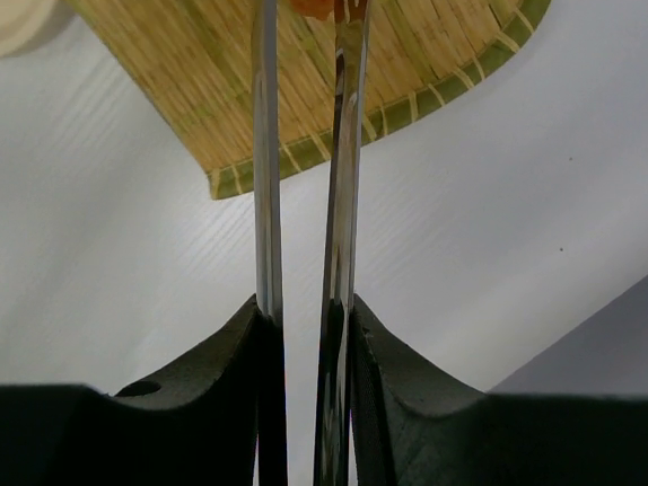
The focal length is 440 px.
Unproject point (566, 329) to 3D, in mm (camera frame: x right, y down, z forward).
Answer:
(195, 70, 358)

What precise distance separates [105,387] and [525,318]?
328 millimetres

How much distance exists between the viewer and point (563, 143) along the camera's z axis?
0.282 m

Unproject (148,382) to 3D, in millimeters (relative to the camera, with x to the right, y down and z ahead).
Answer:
(-31, 25, 77)

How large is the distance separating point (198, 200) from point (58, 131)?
0.085m

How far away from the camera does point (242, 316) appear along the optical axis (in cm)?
11.9

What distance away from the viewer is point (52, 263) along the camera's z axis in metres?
0.280

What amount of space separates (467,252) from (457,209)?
1.39 inches

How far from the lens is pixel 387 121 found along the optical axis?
0.229 metres

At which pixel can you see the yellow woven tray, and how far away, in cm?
[146,70], 21.3 cm

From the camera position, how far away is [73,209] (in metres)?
0.265

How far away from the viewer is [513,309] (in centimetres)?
34.1

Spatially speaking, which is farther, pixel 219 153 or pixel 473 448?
pixel 219 153

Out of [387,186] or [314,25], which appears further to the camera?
[387,186]

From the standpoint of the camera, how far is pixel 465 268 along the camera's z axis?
31.8 centimetres

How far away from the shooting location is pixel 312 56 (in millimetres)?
230

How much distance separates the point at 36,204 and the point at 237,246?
0.403ft

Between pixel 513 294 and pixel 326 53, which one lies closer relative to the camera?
pixel 326 53
